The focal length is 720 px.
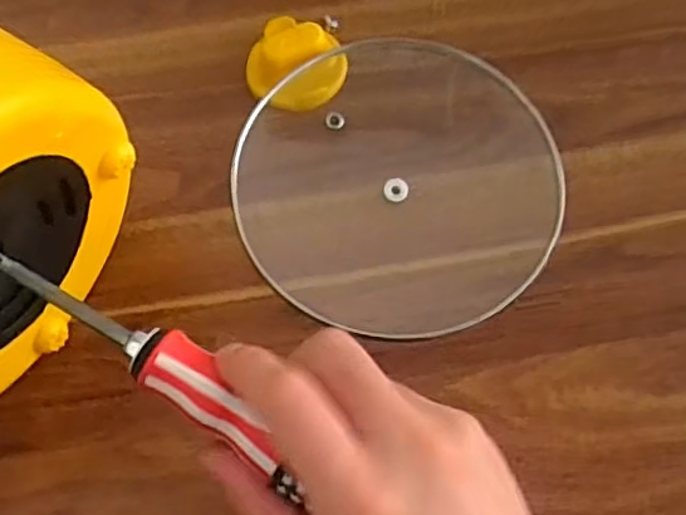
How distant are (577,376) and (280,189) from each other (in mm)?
171

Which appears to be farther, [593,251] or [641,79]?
[641,79]

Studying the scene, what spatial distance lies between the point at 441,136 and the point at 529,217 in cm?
6.7

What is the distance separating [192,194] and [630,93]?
0.24 meters

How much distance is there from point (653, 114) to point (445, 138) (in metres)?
0.11

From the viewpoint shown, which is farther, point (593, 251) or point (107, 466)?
point (593, 251)

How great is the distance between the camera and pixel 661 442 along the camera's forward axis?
32.1cm

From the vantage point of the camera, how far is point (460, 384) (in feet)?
1.09

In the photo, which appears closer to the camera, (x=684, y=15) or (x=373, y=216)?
(x=373, y=216)

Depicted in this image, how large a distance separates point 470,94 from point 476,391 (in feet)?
0.53

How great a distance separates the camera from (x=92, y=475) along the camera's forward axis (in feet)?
1.06

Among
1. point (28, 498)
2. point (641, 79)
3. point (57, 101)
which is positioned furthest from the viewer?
point (641, 79)

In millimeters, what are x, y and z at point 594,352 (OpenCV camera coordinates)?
(118, 44, 337)

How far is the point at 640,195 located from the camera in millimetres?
369

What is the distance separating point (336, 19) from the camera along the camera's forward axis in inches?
16.17

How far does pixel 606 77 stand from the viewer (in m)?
0.40

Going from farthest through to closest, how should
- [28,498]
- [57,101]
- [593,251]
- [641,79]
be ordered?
1. [641,79]
2. [593,251]
3. [28,498]
4. [57,101]

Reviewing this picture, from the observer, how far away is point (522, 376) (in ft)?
1.09

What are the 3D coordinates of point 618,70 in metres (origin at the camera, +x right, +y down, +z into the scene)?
(0.152, -0.103, 0.397)

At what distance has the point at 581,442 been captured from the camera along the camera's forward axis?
32.2cm

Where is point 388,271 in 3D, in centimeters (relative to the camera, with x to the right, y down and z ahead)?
(2.2, 0.7, 35.3)

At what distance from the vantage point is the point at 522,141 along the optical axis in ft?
1.23
